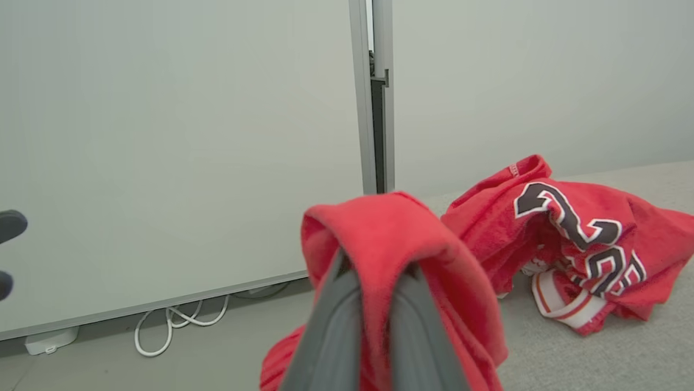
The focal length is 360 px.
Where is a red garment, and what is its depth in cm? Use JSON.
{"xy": [605, 247], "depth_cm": 24.4}
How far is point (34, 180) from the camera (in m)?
0.607
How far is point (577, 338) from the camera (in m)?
0.269
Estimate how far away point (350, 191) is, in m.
0.775
